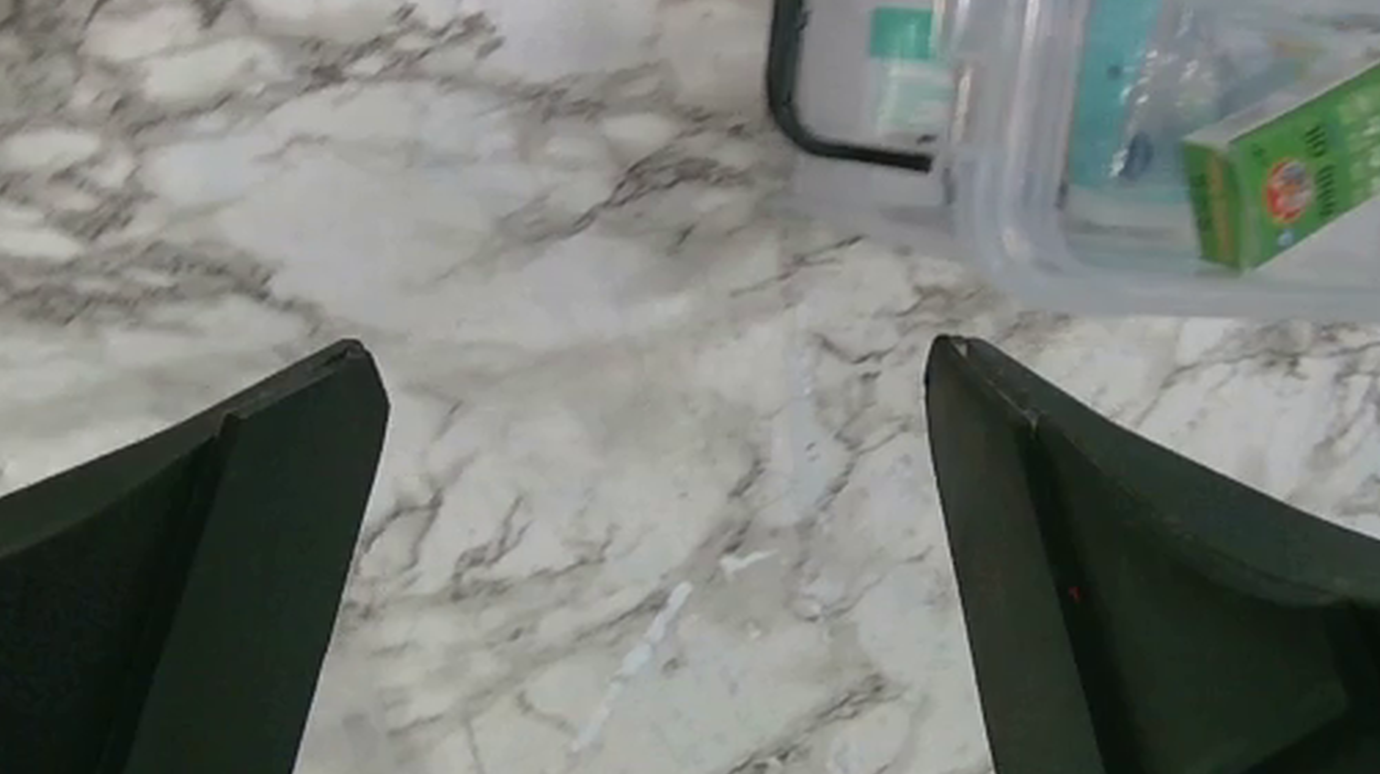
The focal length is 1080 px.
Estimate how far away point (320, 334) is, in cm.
29.1
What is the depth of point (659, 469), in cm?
33.7
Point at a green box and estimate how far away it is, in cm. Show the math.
Position in the image: (1290, 163)
Endpoints: (1269, 99), (1328, 221)
Size in pixels = sqrt((1328 - 1269)**2 + (221 - 99)**2) = 136 px
True size ~ 3.3 cm
Distance from the camera = focal length * true size / size in pixels = 1080 * 3.3 / 136 = 26.2 cm
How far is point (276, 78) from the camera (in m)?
0.279
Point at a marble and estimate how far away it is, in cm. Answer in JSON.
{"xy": [359, 34], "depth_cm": 28.6}
